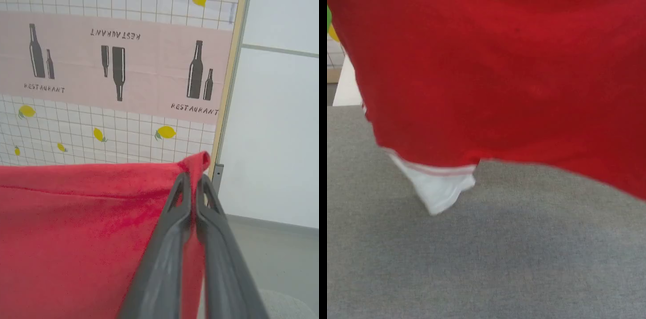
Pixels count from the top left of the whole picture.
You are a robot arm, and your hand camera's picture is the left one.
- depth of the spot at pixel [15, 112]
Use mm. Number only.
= 979
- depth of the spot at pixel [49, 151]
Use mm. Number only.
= 1029
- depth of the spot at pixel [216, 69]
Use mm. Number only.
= 718
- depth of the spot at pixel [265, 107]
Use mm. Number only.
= 861
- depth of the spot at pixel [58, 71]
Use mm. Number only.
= 853
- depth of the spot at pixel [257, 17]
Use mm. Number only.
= 734
